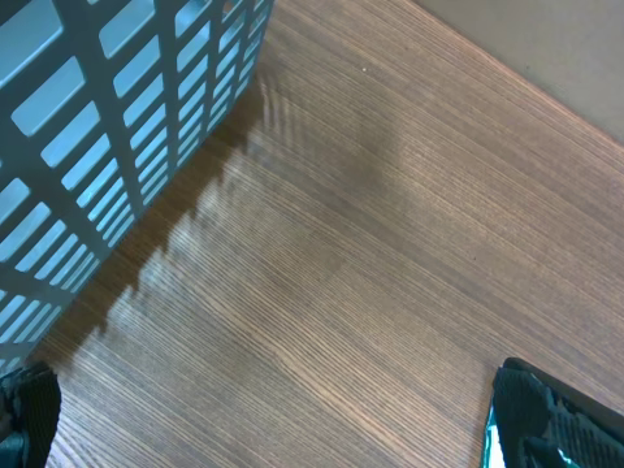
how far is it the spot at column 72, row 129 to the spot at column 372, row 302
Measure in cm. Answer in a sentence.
The straight-line distance between the spot at column 72, row 129 and the spot at column 372, row 302 is 26.3 cm.
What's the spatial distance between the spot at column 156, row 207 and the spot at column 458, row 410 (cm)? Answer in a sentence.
The real-world distance between the spot at column 156, row 207 and the spot at column 458, row 410 is approximately 28.8 cm.
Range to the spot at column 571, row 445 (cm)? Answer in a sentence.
From where the picture was taken, the spot at column 571, row 445 is about 7.1 cm away.
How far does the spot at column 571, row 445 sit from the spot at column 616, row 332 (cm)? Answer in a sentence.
Measured in 3D, the distance from the spot at column 616, row 332 to the spot at column 571, row 445 is 38.8 cm.
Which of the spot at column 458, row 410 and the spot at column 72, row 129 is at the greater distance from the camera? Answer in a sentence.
Between the spot at column 458, row 410 and the spot at column 72, row 129, the greater distance from the camera belongs to the spot at column 458, row 410.
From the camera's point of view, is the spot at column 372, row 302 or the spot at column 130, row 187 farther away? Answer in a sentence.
Comparing the spot at column 372, row 302 and the spot at column 130, row 187, the more distant object is the spot at column 372, row 302.
